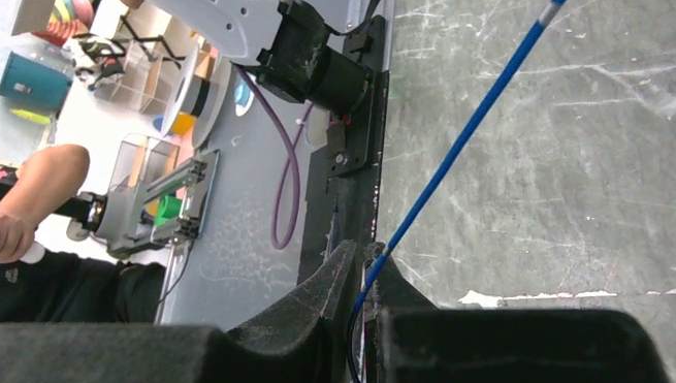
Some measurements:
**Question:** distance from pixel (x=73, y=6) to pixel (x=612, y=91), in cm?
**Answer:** 309.2 centimeters.

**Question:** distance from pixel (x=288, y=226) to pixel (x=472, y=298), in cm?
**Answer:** 28.7 centimeters.

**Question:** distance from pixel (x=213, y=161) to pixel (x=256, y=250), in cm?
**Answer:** 28.4 centimeters.

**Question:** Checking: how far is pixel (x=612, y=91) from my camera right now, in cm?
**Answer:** 29.1 centimeters.

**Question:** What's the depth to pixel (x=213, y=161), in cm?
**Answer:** 83.7 centimeters.

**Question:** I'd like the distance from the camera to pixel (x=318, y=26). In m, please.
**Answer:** 0.442 meters.

